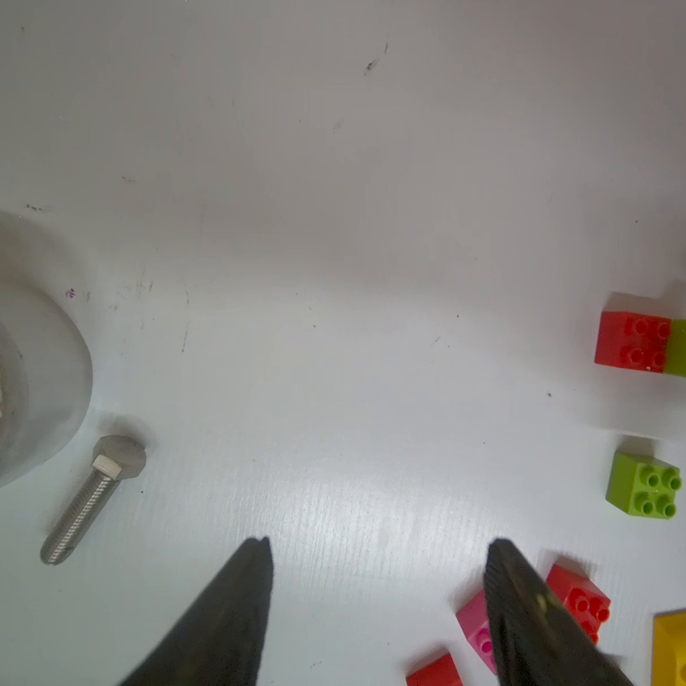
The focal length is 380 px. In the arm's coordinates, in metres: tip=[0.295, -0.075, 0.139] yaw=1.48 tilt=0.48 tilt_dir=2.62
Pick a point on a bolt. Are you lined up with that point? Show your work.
Bolt: at (119, 453)
Where the gripper would land: (332, 427)
Offset right in the picture ≈ -0.105 m
Offset up in the picture ≈ -0.004 m
Picture right, in the arm's axes = (cos(yaw), sin(yaw)) = (cos(1.48), sin(1.48)) = (0.091, 0.996)
Picture up, in the arm's axes = (-sin(yaw), cos(yaw)) = (-0.996, 0.091)
Move = offset right × picture right + offset up × picture up = -0.105 × (0.091, 0.996) + (-0.004) × (-0.996, 0.091) = (-0.006, -0.105) m
New position = tip + move = (0.295, -0.075) + (-0.006, -0.105) = (0.289, -0.180) m
Length of the move = √((-0.006)² + (-0.105)²) = 0.105 m
Lined up (within 0.02 m)? 0.105 ≥ 0.02, so no
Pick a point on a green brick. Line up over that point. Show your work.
Green brick: at (645, 482)
Where the gripper would land: (332, 427)
Offset right in the picture ≈ 0.190 m
Offset up in the picture ≈ -0.035 m
Picture right, in the arm's axes = (cos(yaw), sin(yaw)) = (cos(1.48), sin(1.48)) = (0.091, 0.996)
Picture up, in the arm's axes = (-sin(yaw), cos(yaw)) = (-0.996, 0.091)
Move = offset right × picture right + offset up × picture up = 0.190 × (0.091, 0.996) + (-0.035) × (-0.996, 0.091) = (0.052, 0.186) m
New position = tip + move = (0.295, -0.075) + (0.052, 0.186) = (0.347, 0.111) m
Length of the move = √(0.052² + 0.186²) = 0.193 m
Lined up before the move (within 0.02 m)? 0.193 ≥ 0.02, so no
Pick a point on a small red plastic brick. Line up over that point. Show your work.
Small red plastic brick: at (634, 336)
Where the gripper would land: (332, 427)
Offset right in the picture ≈ 0.181 m
Offset up in the picture ≈ 0.049 m
Picture right, in the arm's axes = (cos(yaw), sin(yaw)) = (cos(1.48), sin(1.48)) = (0.091, 0.996)
Picture up, in the arm's axes = (-sin(yaw), cos(yaw)) = (-0.996, 0.091)
Move = offset right × picture right + offset up × picture up = 0.181 × (0.091, 0.996) + 0.049 × (-0.996, 0.091) = (-0.032, 0.185) m
New position = tip + move = (0.295, -0.075) + (-0.032, 0.185) = (0.263, 0.110) m
Length of the move = √((-0.032)² + 0.185²) = 0.188 m
Lined up before the move (within 0.02 m)? 0.188 ≥ 0.02, so no
